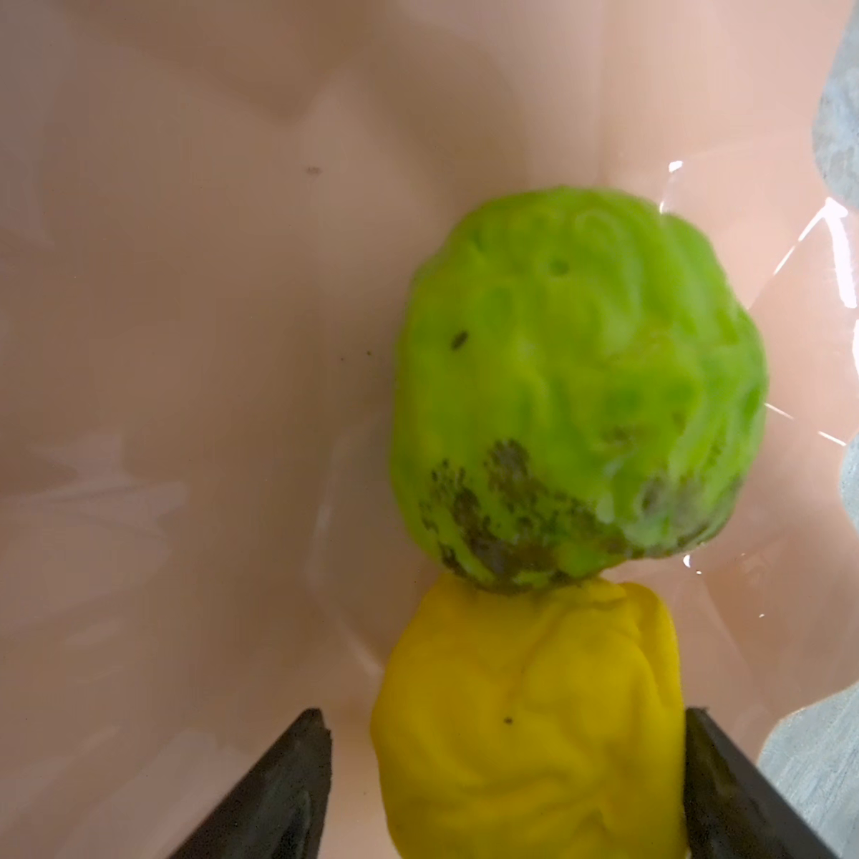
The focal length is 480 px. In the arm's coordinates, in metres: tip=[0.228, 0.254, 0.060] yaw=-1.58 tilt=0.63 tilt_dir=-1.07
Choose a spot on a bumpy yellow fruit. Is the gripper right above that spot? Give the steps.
Bumpy yellow fruit: at (528, 714)
Where the gripper would land: (493, 739)
Offset right in the image ≈ -0.004 m
Offset up in the image ≈ 0.017 m
Image right, in the arm's axes = (cos(yaw), sin(yaw)) = (cos(-1.58), sin(-1.58)) = (-0.009, -1.000)
Image up, in the arm's axes = (-sin(yaw), cos(yaw)) = (1.000, -0.009)
Move = offset right × image right + offset up × image up = -0.004 × (-0.009, -1.000) + 0.017 × (1.000, -0.009) = (0.017, 0.004) m
Goal = tip + move = (0.228, 0.254) + (0.017, 0.004) = (0.245, 0.258) m
Length of the move = √(0.017² + 0.004²) = 0.017 m
Lined up (within 0.02 m)? 0.017 < 0.02, so yes
